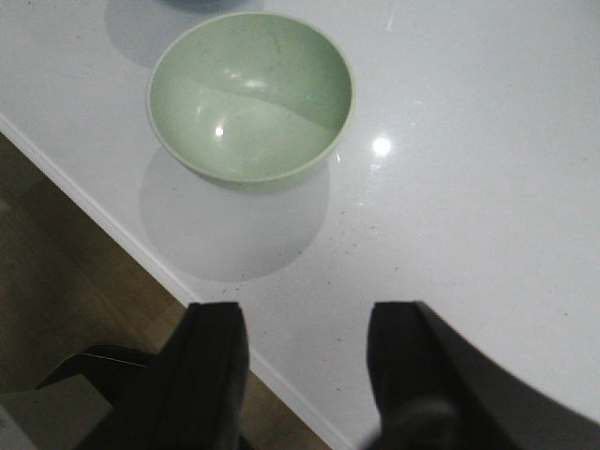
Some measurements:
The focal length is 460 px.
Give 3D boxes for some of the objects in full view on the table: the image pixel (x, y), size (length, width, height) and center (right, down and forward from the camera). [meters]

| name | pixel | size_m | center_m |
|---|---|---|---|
| light green bowl | [241, 100] | [0.126, 0.122, 0.066] | [-0.032, -0.073, 0.318] |

